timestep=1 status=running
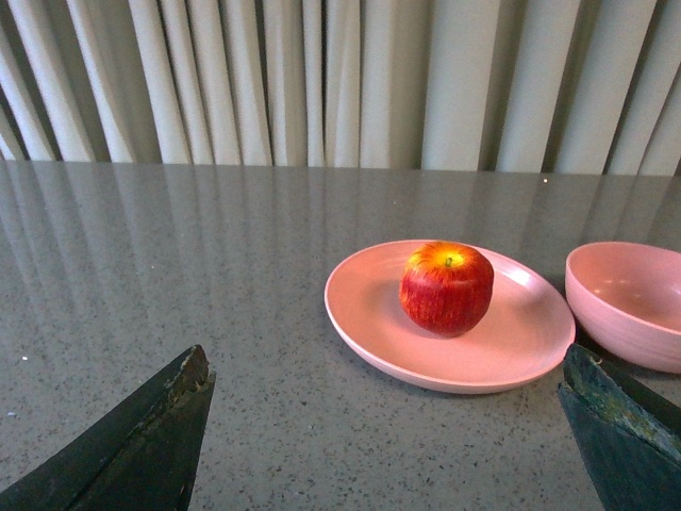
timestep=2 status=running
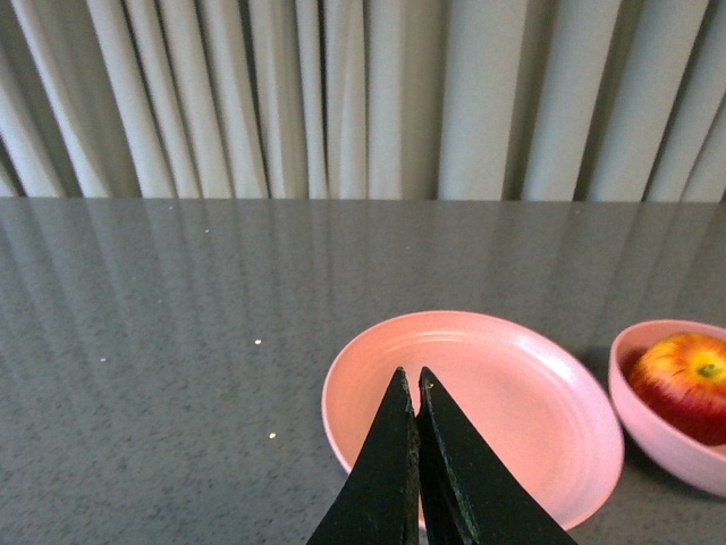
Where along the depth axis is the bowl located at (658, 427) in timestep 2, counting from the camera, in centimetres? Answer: 25.4 centimeters
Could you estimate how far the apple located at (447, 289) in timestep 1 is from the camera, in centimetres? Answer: 30.0 centimeters
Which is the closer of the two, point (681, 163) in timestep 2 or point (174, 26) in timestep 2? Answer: point (174, 26) in timestep 2
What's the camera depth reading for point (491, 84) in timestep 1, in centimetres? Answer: 65.6 centimeters
